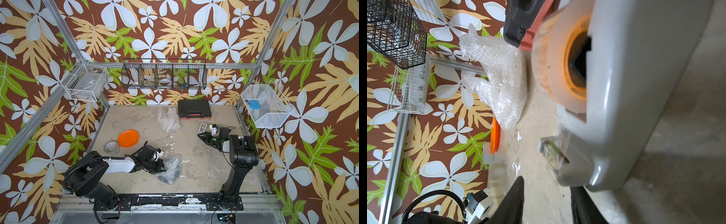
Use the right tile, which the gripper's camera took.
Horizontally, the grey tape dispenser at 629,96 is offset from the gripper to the right.
